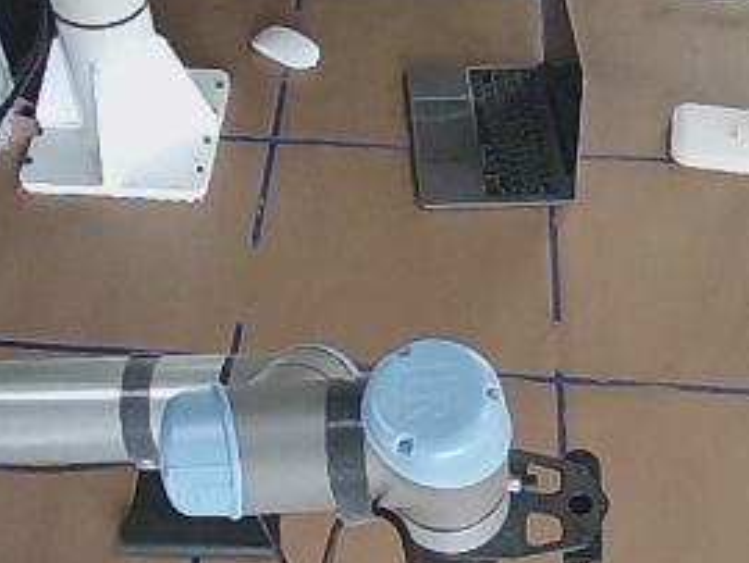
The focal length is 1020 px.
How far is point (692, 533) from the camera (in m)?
1.121
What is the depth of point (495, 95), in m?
1.529
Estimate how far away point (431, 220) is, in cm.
139.7
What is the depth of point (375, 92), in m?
1.550
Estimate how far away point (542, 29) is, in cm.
161.5
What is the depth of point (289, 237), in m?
1.374
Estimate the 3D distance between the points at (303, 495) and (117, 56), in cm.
93.9
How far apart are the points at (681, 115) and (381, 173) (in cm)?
45.2
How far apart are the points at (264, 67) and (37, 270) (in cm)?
49.7
